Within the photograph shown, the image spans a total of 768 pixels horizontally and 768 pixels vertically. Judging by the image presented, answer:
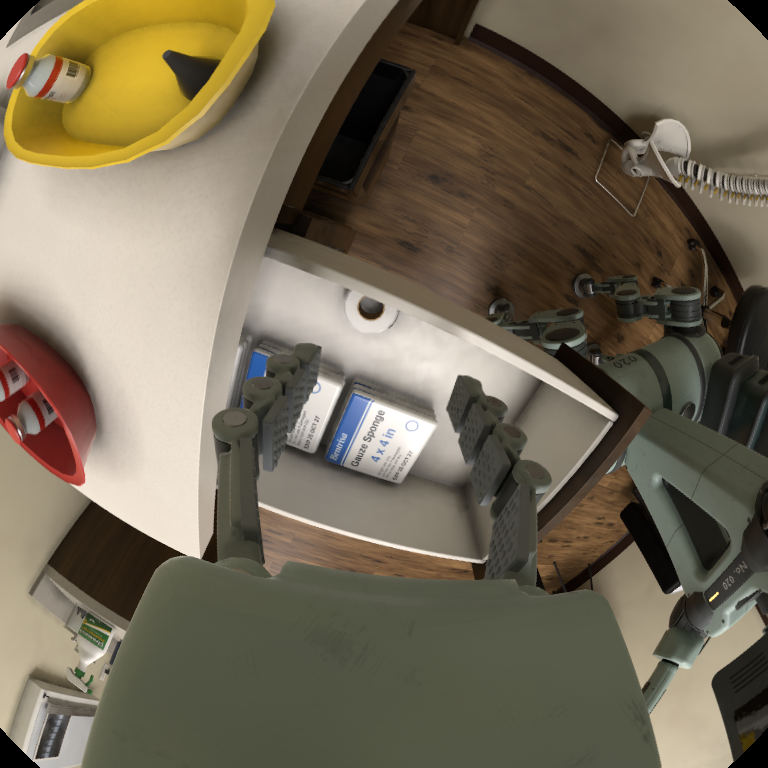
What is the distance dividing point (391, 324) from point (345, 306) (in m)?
0.047

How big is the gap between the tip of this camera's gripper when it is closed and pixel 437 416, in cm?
22.5

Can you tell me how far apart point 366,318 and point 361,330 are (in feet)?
0.041

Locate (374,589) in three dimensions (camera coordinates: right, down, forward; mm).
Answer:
(-2, 33, 42)

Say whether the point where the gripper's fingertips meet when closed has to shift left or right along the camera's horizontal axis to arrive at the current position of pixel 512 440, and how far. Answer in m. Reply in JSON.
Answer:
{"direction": "right", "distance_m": 0.048}

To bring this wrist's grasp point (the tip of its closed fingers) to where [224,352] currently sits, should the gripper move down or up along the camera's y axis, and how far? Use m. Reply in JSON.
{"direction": "up", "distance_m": 0.021}

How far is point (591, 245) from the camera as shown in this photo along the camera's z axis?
857 millimetres

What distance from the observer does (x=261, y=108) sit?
85 mm

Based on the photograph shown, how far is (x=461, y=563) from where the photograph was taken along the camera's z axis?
1653 mm

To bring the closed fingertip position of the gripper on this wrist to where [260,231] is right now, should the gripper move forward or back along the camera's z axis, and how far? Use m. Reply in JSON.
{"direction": "back", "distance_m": 0.021}

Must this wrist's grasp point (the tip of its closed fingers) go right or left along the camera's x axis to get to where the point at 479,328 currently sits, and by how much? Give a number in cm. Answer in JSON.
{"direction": "right", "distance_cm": 7.0}

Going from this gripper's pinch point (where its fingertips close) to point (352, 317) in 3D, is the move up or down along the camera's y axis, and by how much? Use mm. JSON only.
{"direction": "up", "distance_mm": 66}

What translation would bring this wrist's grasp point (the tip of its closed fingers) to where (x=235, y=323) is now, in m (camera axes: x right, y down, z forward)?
(-0.081, -0.037, 0.002)

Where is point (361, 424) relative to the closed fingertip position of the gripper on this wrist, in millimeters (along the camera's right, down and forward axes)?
(-25, 38, 176)

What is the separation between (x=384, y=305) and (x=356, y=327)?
3.4 cm

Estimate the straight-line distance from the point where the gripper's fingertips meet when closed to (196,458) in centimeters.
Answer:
12.5

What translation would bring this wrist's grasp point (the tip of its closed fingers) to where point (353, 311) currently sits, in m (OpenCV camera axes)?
(-0.030, -0.072, 0.133)

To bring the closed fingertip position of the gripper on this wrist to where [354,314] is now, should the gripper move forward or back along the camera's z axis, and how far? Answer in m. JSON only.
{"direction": "forward", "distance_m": 0.134}

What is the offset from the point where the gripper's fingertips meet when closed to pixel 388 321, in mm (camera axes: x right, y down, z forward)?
(3, -63, 137)

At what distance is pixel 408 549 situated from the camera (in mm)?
294
